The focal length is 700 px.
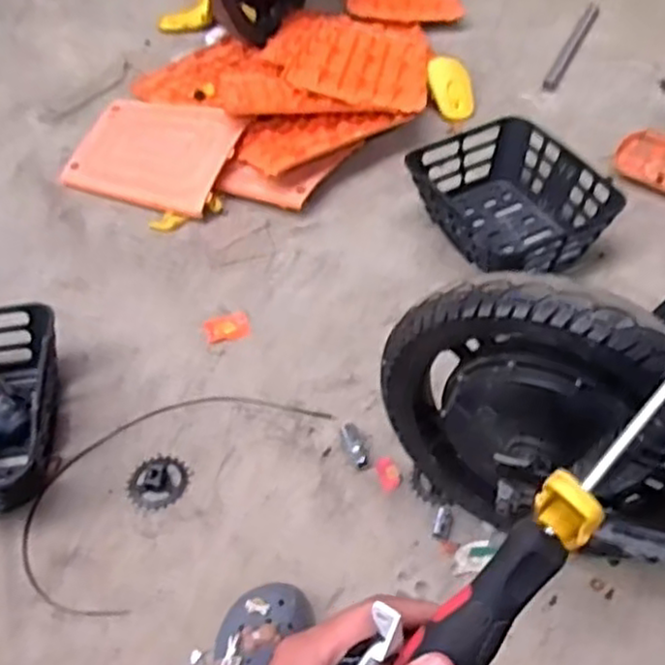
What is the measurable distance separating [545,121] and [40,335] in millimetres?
1051

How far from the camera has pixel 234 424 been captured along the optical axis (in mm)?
1038

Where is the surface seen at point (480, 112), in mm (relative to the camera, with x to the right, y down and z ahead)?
(311, -449, 1519)

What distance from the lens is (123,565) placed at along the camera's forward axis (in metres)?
0.903

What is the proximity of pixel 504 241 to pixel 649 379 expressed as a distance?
0.673 metres

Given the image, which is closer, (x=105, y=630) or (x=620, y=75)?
(x=105, y=630)

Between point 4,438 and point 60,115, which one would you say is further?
point 60,115

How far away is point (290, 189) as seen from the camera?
4.379 feet

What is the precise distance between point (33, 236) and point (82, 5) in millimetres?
855

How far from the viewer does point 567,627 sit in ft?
2.560

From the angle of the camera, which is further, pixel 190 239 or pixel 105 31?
pixel 105 31

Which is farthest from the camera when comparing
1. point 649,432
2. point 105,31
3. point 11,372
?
point 105,31

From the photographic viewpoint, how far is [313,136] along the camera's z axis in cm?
138.8

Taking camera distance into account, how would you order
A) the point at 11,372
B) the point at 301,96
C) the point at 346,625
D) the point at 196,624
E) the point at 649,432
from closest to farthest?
the point at 346,625, the point at 649,432, the point at 196,624, the point at 11,372, the point at 301,96

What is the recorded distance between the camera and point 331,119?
146.1 centimetres

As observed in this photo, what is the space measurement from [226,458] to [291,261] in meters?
0.417

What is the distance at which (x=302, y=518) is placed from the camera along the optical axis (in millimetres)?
927

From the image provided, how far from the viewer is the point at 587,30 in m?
1.745

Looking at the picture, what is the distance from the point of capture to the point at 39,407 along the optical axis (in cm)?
94.7

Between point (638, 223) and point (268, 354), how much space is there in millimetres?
719

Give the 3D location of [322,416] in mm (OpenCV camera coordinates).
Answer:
(-13, 127, 1037)

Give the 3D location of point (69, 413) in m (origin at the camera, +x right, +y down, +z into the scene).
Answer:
(-0.392, 0.126, 1.075)

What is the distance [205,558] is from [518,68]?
1.304 meters
